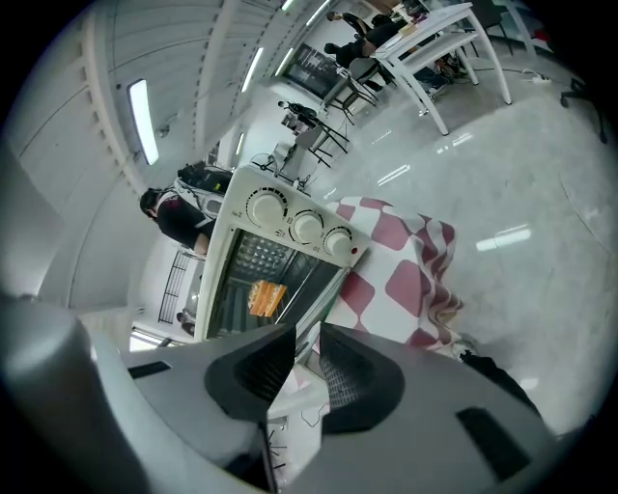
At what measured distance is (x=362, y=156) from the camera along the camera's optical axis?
169.8 cm

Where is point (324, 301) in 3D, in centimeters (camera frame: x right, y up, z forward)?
(3.7, -11.8, 32.5)

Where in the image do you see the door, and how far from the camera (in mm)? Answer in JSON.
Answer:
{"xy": [323, 298], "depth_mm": 325}

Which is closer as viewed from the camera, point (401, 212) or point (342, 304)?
point (401, 212)

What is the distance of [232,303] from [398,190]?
4.738 feet

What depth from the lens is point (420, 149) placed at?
3.128ft

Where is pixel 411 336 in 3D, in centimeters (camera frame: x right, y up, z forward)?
(15.3, -12.8, 17.1)

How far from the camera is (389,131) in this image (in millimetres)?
1342

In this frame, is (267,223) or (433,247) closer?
(267,223)

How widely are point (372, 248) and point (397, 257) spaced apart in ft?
0.20

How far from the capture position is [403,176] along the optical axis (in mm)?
1094

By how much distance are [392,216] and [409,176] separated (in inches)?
47.10

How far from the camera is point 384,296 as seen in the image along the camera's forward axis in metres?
0.23

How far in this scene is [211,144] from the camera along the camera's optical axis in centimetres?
289.8

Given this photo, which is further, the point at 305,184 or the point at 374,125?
the point at 305,184

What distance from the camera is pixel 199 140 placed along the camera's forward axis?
2.46 m

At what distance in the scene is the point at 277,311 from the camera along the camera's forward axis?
1.164ft

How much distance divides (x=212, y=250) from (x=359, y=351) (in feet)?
0.69
